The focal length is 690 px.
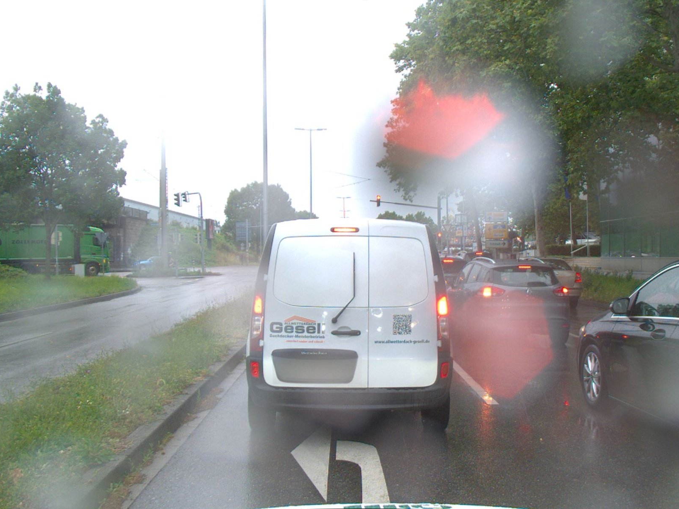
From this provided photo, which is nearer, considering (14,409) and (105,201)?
(14,409)

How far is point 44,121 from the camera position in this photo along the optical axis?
3129 cm

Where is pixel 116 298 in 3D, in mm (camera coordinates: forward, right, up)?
(28600, -9207, -1744)

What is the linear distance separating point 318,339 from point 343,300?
14.0 inches

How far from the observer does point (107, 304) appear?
24.0 m

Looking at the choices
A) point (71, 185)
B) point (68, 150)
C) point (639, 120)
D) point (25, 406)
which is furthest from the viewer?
point (71, 185)

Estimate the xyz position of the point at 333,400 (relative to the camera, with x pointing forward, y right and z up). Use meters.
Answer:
(5.40, -0.05, -1.09)

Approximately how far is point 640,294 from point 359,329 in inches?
105

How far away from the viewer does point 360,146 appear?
5.47 meters

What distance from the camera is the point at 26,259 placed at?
5067 centimetres

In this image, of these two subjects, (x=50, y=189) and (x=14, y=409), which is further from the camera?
(x=50, y=189)

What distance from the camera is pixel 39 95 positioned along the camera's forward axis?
105 feet

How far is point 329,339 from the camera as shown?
545 centimetres

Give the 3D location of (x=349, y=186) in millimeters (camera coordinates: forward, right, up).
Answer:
(5507, 83, 523)

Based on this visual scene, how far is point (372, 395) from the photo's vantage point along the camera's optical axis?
5.31 m

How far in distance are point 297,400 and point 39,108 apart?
97.9 ft

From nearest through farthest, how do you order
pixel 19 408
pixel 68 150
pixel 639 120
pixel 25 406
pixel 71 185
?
pixel 19 408, pixel 25 406, pixel 639 120, pixel 68 150, pixel 71 185

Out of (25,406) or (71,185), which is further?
(71,185)

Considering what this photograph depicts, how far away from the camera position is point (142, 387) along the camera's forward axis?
613 centimetres

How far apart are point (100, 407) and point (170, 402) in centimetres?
85

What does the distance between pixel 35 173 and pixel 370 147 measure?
1334 inches

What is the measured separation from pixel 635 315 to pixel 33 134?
98.6ft

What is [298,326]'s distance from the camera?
5464mm
